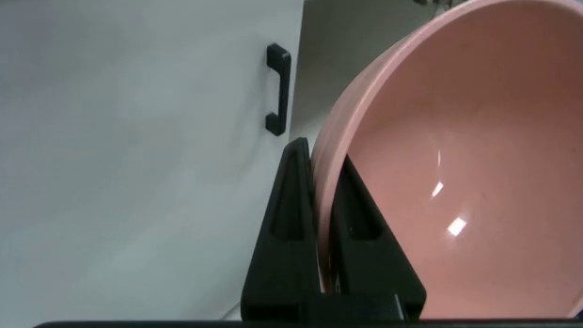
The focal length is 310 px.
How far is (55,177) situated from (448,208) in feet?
0.832

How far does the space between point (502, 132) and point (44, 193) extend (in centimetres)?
28.7

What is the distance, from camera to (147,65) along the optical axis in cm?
21.7

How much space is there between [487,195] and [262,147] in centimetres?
26.7

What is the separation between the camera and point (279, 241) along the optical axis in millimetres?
75

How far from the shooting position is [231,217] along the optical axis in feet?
1.406

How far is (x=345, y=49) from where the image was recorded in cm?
72.5

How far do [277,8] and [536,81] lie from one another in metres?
0.212

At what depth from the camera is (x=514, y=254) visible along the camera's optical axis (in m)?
0.150

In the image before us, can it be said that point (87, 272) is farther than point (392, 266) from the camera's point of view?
Yes

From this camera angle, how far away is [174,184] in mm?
306

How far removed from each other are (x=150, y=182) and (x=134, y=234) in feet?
0.210

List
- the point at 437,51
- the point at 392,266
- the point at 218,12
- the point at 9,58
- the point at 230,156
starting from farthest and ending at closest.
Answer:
the point at 230,156 → the point at 218,12 → the point at 9,58 → the point at 437,51 → the point at 392,266

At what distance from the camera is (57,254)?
0.251 meters

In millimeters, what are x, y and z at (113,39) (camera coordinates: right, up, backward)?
(-111, 78, -191)

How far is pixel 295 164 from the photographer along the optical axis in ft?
0.325

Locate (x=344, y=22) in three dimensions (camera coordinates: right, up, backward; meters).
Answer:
(0.118, 0.317, -0.687)

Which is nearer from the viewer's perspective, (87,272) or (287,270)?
(287,270)

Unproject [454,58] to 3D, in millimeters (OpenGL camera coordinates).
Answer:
(66, 43, -124)

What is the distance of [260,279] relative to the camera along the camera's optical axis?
0.222ft

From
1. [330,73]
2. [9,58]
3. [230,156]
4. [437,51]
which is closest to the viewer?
[437,51]
